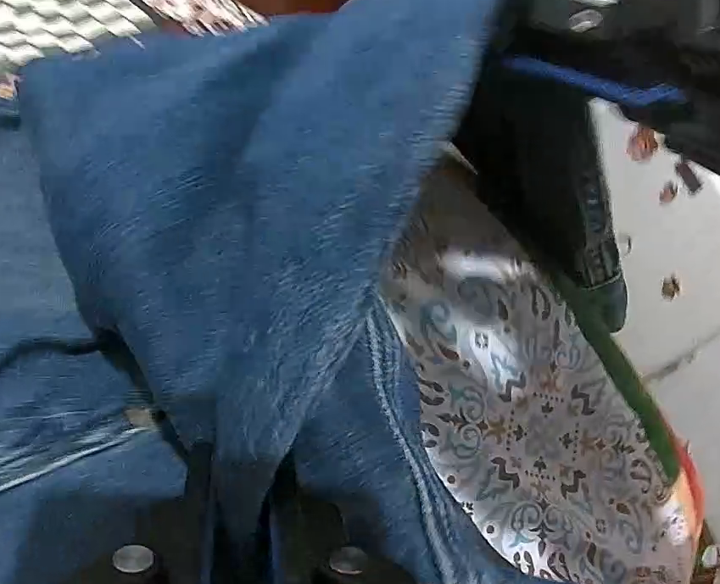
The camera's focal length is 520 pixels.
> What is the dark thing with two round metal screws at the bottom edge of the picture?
My gripper's jaws
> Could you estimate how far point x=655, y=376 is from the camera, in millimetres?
724
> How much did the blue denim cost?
I can't tell what the denim cost from a photo.
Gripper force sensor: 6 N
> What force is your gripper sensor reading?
My gripper force sensor reads 6 N.
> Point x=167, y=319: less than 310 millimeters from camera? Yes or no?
yes
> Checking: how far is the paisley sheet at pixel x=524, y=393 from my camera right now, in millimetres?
226
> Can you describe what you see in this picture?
My gripper is holding a fold of blue denim fabric above a shiny surface with a swirly pattern, with another dark gripper-like device at the top right and a pale floor beyond.
